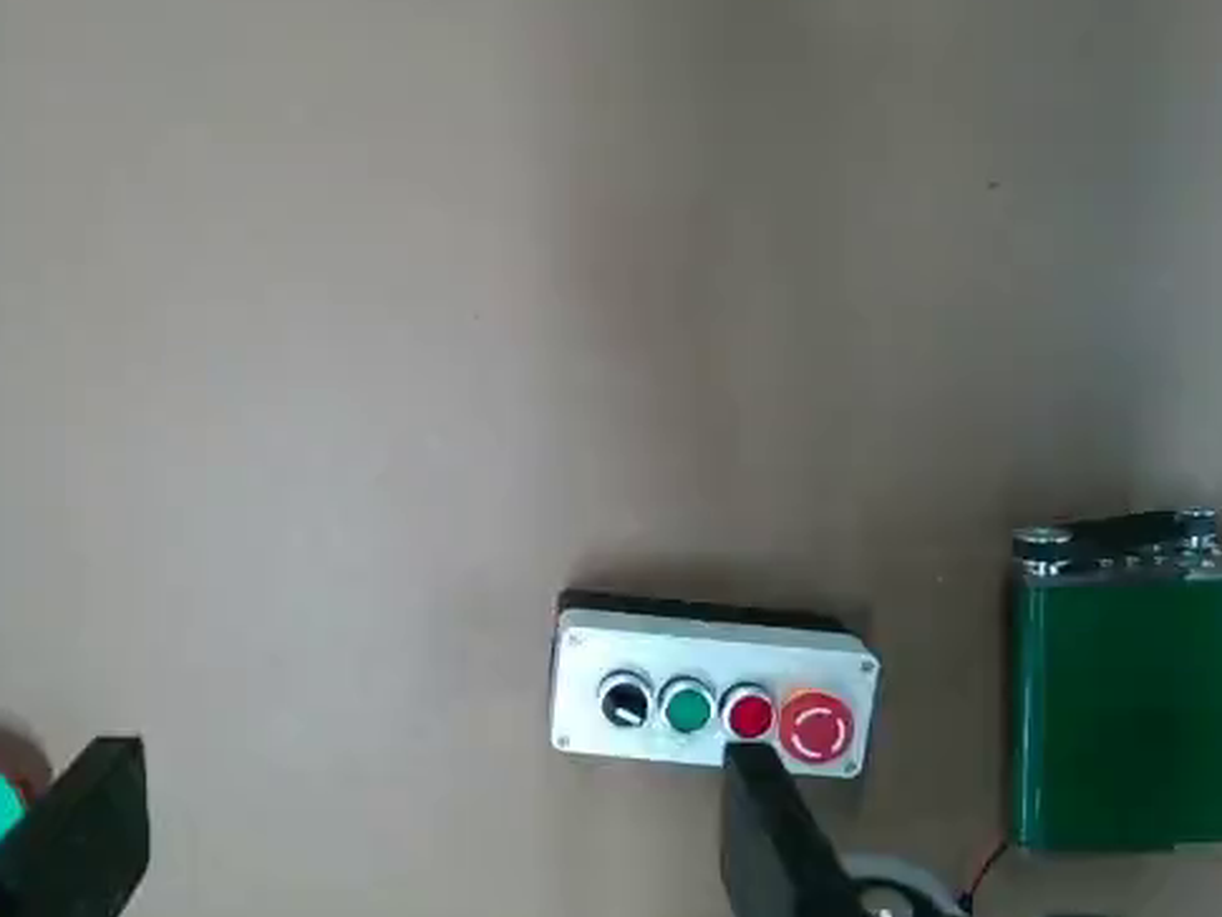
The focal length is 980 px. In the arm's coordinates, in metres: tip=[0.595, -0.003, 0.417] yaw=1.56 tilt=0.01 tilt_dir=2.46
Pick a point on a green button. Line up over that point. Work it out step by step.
Green button: pixel (686, 714)
Spot straight below the gripper: (486, 441)
Offset right in the picture ≈ 0.106 m
Offset up in the picture ≈ -0.136 m
Picture right, in the arm's axes = (cos(yaw), sin(yaw)) = (cos(1.56), sin(1.56)) = (0.011, 1.000)
Picture up, in the arm's axes = (-sin(yaw), cos(yaw)) = (-1.000, 0.011)
Move = offset right × picture right + offset up × picture up = 0.106 × (0.011, 1.000) + (-0.136) × (-1.000, 0.011) = (0.137, 0.105) m
New position = tip + move = (0.595, -0.003) + (0.137, 0.105) = (0.732, 0.102) m
Length of the move = √(0.137² + 0.105²) = 0.173 m
Already lined up (within 0.02 m)? 0.173 ≥ 0.02, so no
